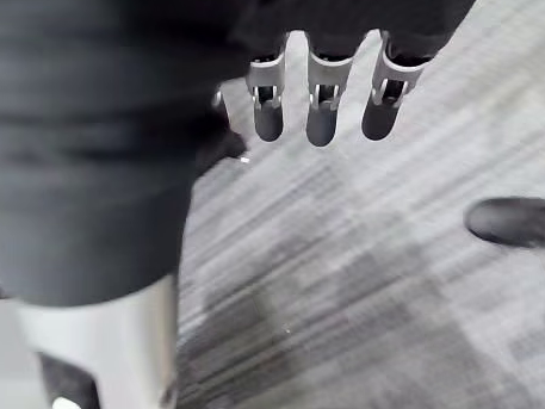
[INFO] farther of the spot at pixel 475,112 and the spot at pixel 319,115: spot at pixel 475,112
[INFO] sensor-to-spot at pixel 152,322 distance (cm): 8.0
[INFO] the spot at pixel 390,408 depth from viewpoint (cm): 54.7
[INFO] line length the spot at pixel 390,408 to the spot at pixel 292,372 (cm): 15.4
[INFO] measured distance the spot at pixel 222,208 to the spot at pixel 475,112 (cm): 43.8
